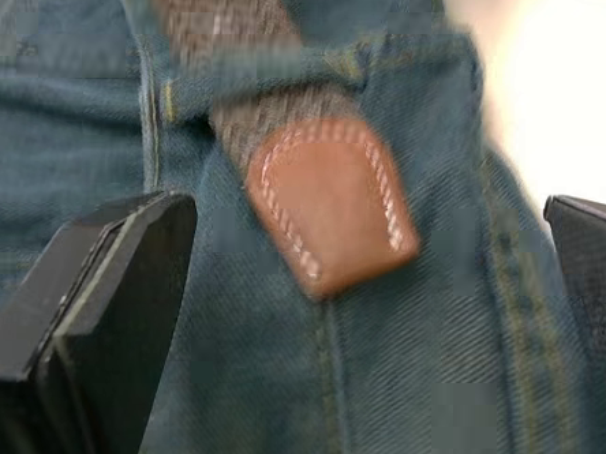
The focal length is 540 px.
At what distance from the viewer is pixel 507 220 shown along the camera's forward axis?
0.369 ft

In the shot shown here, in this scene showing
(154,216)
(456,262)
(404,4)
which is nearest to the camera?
(154,216)

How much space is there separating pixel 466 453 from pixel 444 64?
0.09m

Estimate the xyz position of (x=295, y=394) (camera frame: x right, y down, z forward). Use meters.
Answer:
(-0.001, 0.032, 0.106)

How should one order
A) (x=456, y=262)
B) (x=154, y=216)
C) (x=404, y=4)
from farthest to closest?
(x=404, y=4), (x=456, y=262), (x=154, y=216)

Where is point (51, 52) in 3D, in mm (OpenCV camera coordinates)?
(-72, -50, 154)

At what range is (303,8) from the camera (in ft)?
0.50

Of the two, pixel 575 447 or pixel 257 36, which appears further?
pixel 257 36

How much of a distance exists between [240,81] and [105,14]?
65 mm

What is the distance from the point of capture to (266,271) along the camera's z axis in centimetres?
10.9

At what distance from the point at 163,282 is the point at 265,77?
0.06 metres

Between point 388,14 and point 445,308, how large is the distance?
85 millimetres

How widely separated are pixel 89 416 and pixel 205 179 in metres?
0.06

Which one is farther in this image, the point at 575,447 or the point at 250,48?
the point at 250,48

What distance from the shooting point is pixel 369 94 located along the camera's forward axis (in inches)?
4.70

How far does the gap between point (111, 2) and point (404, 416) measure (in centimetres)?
14.2

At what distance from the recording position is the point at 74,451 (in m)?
0.07

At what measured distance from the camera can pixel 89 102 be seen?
139mm

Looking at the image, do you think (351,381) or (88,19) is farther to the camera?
(88,19)

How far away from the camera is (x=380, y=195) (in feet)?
0.37

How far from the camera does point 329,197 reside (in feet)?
0.36

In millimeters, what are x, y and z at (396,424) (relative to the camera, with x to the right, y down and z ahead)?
(18, 37, 103)

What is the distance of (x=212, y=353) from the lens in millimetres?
103
